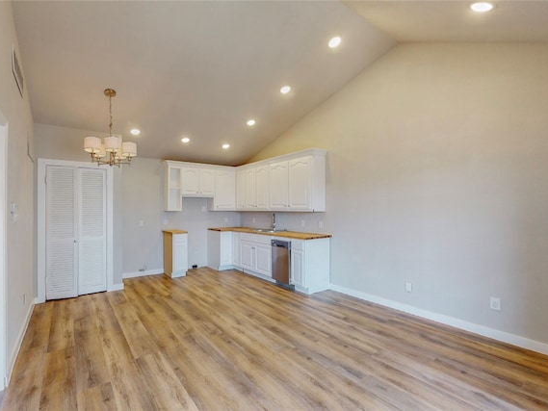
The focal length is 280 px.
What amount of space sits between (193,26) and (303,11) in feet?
3.97

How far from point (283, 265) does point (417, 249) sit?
2078 millimetres

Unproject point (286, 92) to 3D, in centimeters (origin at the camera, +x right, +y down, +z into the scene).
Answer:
(19, -179, 449)

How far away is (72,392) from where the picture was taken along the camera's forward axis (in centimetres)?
212

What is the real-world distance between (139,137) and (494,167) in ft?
16.9

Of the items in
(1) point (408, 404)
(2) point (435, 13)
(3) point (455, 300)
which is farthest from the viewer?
(3) point (455, 300)

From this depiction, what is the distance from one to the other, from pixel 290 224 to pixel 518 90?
12.4ft

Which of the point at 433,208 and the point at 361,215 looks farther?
the point at 361,215

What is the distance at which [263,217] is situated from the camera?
637 cm

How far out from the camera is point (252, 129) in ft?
17.9

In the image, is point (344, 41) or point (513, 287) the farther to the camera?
point (344, 41)

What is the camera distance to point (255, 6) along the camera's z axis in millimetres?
2927

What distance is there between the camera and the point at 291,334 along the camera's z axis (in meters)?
3.12

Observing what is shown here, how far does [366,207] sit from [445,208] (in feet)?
3.48

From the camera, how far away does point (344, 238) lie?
4.58m

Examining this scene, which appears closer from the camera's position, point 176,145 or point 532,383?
point 532,383

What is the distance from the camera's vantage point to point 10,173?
242 cm

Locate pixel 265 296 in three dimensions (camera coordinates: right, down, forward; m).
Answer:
(-0.14, 1.43, 4.41)

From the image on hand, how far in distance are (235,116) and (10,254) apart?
141 inches

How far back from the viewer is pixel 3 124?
212 cm

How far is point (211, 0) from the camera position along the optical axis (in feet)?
9.00

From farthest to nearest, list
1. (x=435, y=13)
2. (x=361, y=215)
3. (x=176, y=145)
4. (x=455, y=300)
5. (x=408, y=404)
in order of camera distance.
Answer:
(x=176, y=145) > (x=361, y=215) > (x=455, y=300) > (x=435, y=13) > (x=408, y=404)

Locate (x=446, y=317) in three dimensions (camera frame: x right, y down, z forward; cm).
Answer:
(205, 133, 345)
